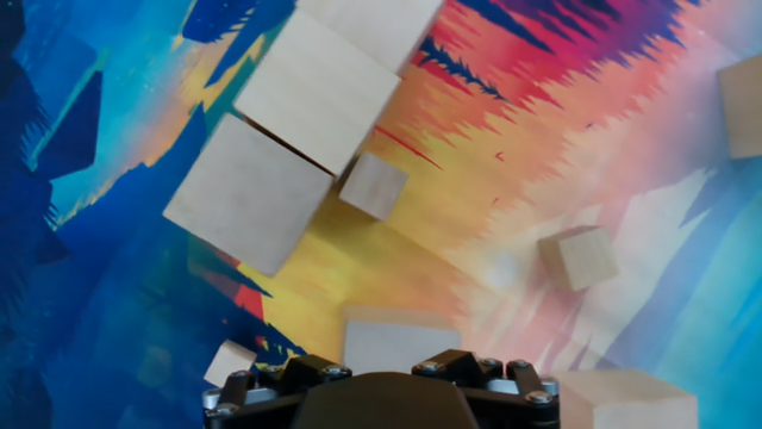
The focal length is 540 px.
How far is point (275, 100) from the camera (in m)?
0.261
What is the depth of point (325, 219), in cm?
32.1
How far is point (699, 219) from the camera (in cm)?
34.8
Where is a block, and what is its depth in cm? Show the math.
Pixel: (253, 191)
Opposite edges: (195, 164), (304, 230)
Apparent size = sqrt((304 - 195)^2 + (230 - 164)^2) = 127 px
Actual size ≈ 6.0 cm
Depth = focal length * actual size / apparent size = 540 * 6.0 / 127 = 25.5 cm
